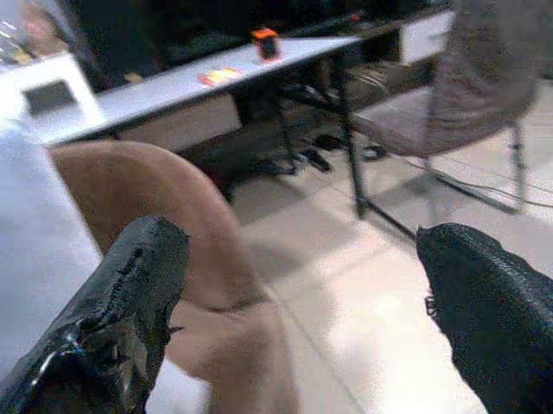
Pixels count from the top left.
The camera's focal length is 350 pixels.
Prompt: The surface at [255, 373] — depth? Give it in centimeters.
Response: 57.2 cm.

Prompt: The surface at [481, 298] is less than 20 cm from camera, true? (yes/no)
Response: Yes.

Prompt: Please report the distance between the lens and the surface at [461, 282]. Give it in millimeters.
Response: 82 mm.

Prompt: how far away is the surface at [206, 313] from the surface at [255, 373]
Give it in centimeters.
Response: 13.4 cm.

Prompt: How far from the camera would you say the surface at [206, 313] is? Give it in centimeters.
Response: 63.0 cm.

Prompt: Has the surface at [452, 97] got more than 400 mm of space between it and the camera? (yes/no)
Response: Yes.

